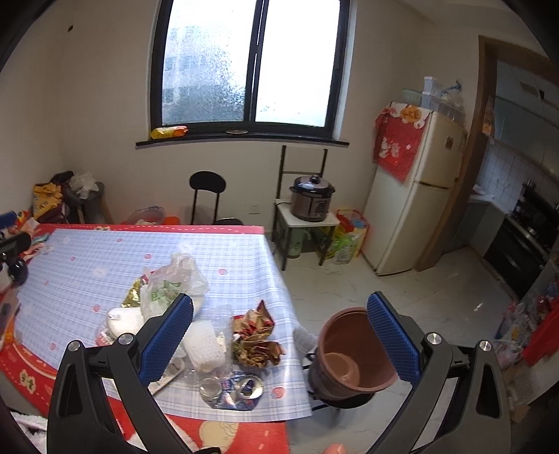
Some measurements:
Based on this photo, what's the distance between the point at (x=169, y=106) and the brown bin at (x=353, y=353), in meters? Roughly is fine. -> Approximately 1.76 m.
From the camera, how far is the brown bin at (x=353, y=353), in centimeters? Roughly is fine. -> Estimated at 65 cm.
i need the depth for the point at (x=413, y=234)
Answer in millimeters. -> Somewhere near 1463 mm.
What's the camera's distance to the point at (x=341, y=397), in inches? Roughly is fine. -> Its depth is about 19 in.
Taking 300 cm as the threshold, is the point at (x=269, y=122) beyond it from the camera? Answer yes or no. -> no
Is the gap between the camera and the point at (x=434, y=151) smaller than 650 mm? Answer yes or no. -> no
